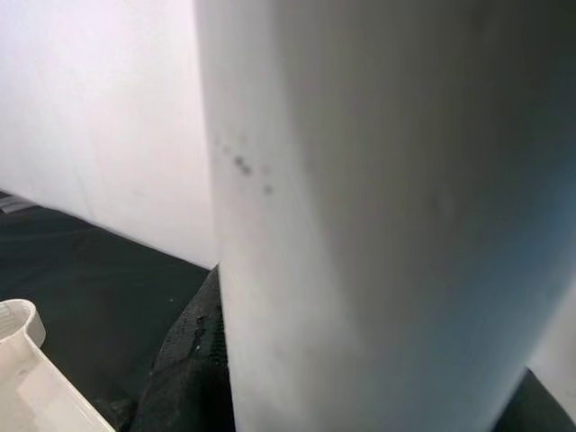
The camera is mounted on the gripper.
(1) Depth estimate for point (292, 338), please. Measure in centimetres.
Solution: roughly 6.8 centimetres
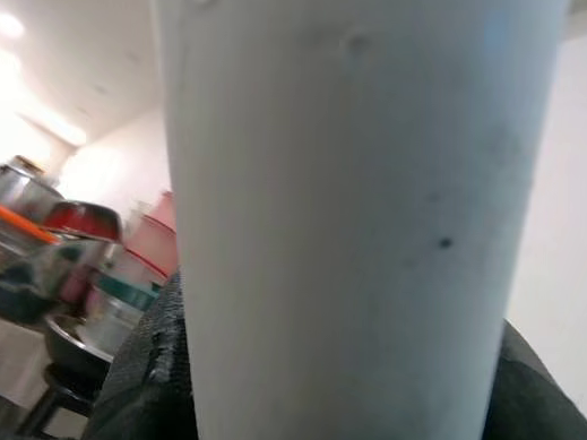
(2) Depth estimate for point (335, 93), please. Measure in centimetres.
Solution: roughly 5.3 centimetres
